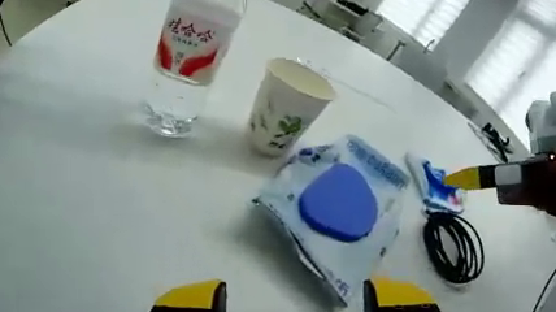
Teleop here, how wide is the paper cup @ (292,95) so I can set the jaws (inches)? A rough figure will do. ~2 in
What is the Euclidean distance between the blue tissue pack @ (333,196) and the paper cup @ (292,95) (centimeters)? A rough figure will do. ~11 cm
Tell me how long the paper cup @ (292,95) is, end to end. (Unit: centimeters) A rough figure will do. ~10 cm
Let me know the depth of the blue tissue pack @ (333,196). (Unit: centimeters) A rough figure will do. ~26 cm
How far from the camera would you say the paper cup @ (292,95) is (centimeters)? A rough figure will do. ~22 cm
